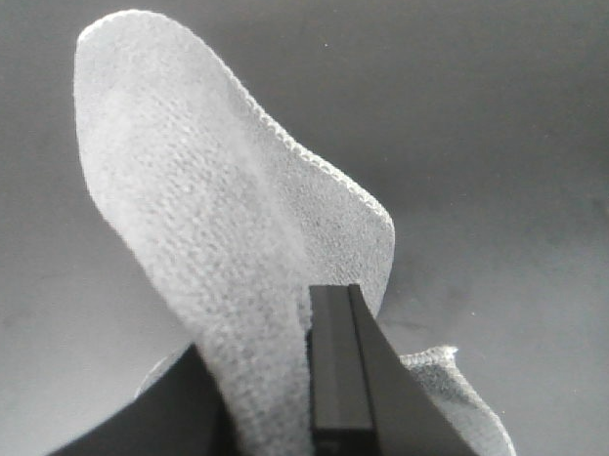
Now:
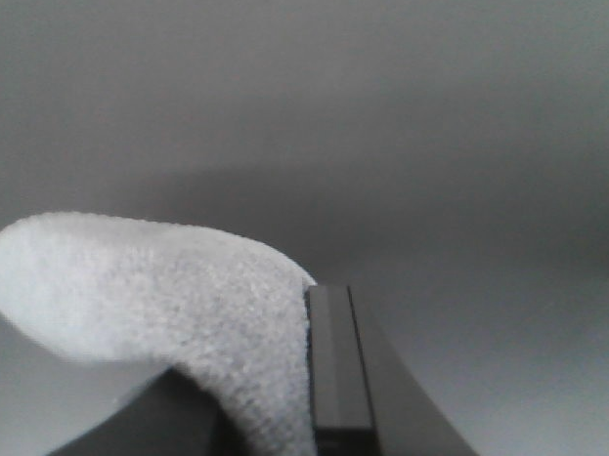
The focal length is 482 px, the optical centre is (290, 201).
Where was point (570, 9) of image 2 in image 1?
out of view
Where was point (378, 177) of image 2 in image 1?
[428, 77]
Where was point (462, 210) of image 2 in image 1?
[521, 109]
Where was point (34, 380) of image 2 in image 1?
[87, 301]
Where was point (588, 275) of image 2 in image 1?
out of view
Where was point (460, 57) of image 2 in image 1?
out of view
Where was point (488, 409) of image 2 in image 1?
[549, 313]
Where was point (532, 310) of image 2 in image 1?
[595, 212]
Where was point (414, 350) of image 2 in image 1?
[471, 257]
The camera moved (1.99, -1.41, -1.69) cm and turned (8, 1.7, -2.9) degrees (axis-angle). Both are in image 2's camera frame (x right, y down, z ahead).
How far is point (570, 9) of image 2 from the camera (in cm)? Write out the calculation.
Same point in image 1: out of view, so can't triangulate
Depth by eye ≈ 40.4 cm
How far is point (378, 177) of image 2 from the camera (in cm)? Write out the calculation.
Same point in image 1: (428, 77)
Lens distortion: small
Without the rotation = (428, 77) rotated by (-8, -1.7, 2.9) degrees = (414, 154)
Parallax in x = 414 − 378 = 36 px
Pixels from centre = 414 − 290 = 124 px
Depth = (focal length × move right − pixels from centre × move ahead) ÷ parallax = (482 × 1.99 − 124 × (-1.69)) ÷ 36 = (959.18 − (-209.56)) ÷ 36 = 1168.74 ÷ 36 = 32.5 cm
